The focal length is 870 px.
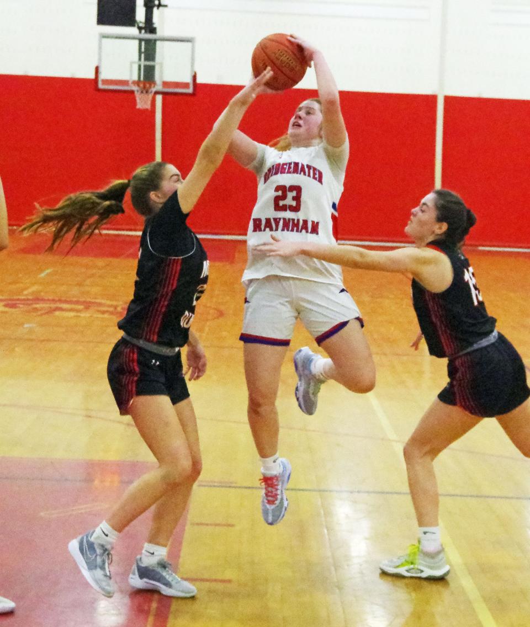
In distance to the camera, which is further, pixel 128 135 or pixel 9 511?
pixel 128 135

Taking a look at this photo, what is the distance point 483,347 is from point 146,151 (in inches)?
500

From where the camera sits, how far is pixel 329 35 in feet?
50.0

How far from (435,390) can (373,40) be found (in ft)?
32.6

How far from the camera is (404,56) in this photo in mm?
15383

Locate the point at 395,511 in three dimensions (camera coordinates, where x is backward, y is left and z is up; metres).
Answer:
(-4.48, -0.67, -1.03)

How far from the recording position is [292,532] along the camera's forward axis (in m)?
4.23

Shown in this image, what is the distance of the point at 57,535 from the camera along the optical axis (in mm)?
4039

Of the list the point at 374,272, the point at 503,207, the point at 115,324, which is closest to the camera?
the point at 115,324

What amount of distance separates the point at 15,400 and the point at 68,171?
997 cm

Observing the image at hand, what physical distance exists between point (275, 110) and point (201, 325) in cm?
741

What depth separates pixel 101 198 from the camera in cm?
396

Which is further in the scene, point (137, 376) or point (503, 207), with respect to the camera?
point (503, 207)

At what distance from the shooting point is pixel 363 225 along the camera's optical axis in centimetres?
1573

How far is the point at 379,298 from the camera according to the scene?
11.0 m

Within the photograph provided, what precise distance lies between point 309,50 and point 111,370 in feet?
6.19

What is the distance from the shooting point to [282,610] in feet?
11.3

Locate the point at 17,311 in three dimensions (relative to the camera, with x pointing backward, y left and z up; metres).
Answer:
(-9.41, 2.68, 0.03)

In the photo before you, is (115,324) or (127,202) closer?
(115,324)

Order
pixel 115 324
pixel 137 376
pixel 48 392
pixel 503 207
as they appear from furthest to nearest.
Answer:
pixel 503 207, pixel 115 324, pixel 48 392, pixel 137 376

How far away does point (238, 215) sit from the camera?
15.6 m

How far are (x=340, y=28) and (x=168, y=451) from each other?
13.2 metres

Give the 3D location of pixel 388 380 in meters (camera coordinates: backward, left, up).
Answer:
(-7.29, -1.04, -0.56)
